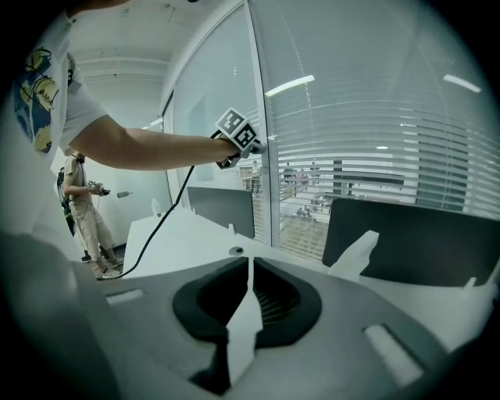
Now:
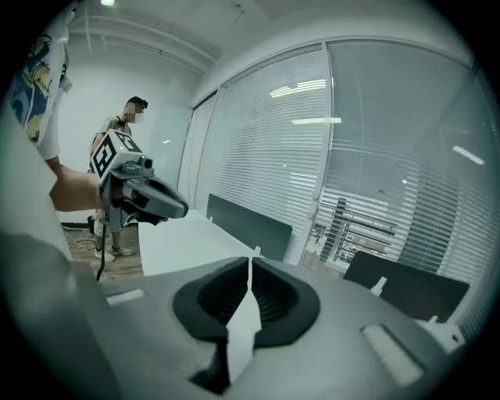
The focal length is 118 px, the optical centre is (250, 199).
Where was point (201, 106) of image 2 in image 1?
[166, 111]
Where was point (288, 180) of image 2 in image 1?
hidden
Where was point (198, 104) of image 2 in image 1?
[163, 110]
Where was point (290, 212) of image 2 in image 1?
[247, 172]
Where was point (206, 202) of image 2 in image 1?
[187, 196]
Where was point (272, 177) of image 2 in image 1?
hidden
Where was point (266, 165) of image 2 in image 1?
hidden
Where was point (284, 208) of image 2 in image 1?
[241, 170]
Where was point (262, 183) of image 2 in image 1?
hidden
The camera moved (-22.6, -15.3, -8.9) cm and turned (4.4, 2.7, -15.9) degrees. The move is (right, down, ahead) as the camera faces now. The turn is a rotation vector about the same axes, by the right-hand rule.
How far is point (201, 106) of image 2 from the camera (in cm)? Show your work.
In image 1: (166, 111)
Lens distortion: too large to triangulate
Depth by eye ≈ 181.1 cm
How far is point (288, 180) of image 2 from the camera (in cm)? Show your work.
In image 1: hidden, so can't triangulate
Depth by eye ≈ 63.9 cm
